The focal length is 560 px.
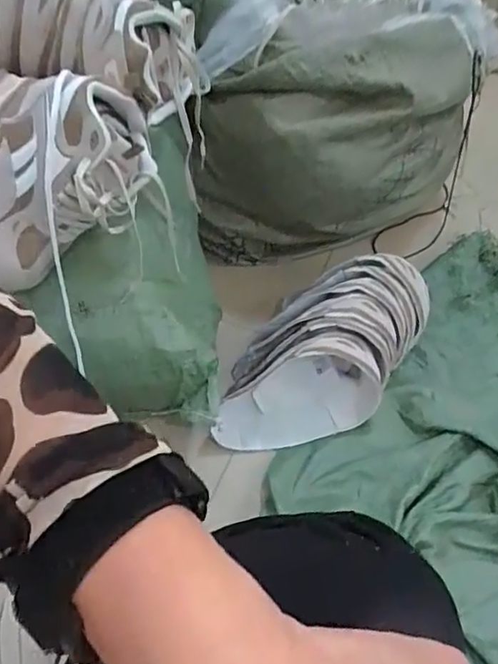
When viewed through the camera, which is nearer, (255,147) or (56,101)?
(56,101)

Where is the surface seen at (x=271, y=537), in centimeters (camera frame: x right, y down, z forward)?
(1.3, 11.3, 31.5)

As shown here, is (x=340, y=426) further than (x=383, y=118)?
Yes

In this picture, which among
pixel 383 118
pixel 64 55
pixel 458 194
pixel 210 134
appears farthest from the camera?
pixel 458 194

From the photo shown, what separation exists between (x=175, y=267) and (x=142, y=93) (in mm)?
206

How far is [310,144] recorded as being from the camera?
0.766 metres

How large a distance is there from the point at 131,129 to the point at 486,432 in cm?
62.0

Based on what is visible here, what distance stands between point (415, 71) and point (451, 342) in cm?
41.6

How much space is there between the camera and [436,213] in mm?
1057

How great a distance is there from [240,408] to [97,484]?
0.647 m

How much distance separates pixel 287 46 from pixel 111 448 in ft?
2.224

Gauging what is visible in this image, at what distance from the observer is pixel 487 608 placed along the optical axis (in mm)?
655

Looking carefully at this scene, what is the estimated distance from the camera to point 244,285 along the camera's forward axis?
0.993 meters

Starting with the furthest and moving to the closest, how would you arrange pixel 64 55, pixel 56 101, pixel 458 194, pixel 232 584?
1. pixel 458 194
2. pixel 64 55
3. pixel 56 101
4. pixel 232 584

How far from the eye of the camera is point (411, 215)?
1.050 metres

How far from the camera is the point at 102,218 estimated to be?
0.601m

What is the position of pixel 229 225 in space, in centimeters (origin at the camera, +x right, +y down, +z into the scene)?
(-3.3, -18.1, 95.0)

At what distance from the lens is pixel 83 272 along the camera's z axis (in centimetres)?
66.6

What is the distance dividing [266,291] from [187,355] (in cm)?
36.0

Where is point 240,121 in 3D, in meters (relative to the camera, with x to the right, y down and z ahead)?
(-0.011, -0.293, 0.772)

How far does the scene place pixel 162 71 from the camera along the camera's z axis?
601 mm

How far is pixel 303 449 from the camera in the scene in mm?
810

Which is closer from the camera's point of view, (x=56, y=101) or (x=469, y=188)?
(x=56, y=101)
